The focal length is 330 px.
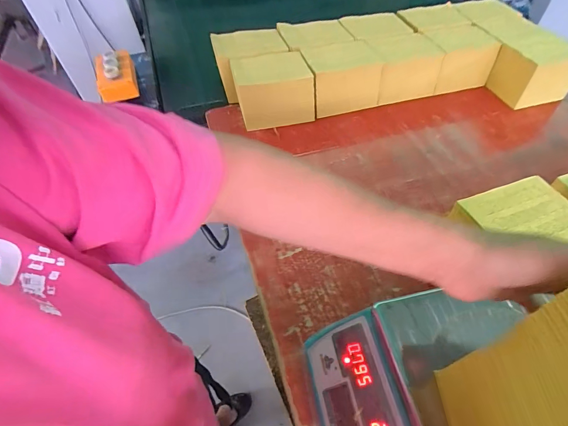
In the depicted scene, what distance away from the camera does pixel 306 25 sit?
0.836 m

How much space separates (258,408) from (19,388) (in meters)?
1.189

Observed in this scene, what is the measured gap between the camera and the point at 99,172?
21.7 centimetres

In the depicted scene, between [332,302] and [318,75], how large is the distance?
0.485 metres

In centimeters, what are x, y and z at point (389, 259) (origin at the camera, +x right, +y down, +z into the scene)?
(8.9, 4.0, 26.7)

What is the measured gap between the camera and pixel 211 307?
138.8cm

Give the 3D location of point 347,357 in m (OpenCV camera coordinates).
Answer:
(0.079, 0.176, 0.382)

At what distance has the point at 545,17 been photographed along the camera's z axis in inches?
74.56

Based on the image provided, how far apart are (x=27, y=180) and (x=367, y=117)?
0.695m

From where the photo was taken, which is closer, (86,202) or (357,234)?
(86,202)

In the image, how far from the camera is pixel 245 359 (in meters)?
1.264

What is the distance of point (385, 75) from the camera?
0.782 metres

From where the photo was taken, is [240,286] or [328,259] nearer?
[328,259]

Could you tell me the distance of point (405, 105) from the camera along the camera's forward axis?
0.804 meters

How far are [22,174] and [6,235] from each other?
3.3 cm

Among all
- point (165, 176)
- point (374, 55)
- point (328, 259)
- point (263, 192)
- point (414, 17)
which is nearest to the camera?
point (165, 176)

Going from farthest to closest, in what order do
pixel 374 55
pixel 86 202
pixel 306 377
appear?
pixel 374 55 > pixel 306 377 > pixel 86 202

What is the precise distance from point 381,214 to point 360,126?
524 millimetres

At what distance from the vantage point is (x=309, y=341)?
41.9cm

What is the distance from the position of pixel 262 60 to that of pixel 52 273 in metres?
0.660

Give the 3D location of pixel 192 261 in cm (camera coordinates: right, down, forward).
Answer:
(-39.3, 21.7, 147.4)

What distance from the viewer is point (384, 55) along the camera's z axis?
2.501ft

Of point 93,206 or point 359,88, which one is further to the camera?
point 359,88
